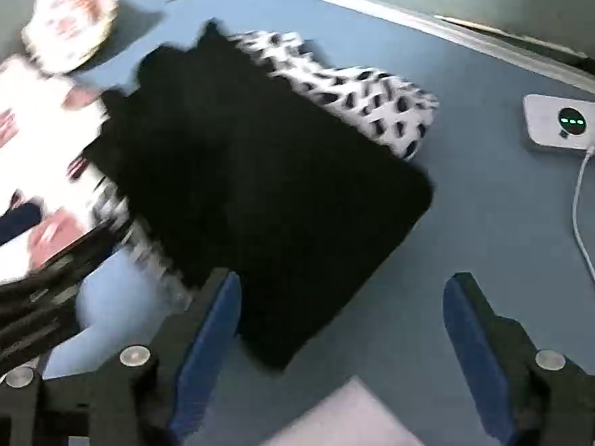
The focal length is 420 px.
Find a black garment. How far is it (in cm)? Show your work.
Position in the image: (267, 195)
Endpoints: (164, 260), (319, 105)
Apparent size = √((319 - 164)² + (260 - 105)²) = 219 px
True size ≈ 17.9 cm
Distance from the camera = focal length × true size / apparent size = 420 × 17.9 / 219 = 34.3 cm
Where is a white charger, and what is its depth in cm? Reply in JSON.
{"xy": [565, 124], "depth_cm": 41.3}
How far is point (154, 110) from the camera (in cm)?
34.4
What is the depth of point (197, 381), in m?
0.08
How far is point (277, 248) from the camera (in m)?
0.30
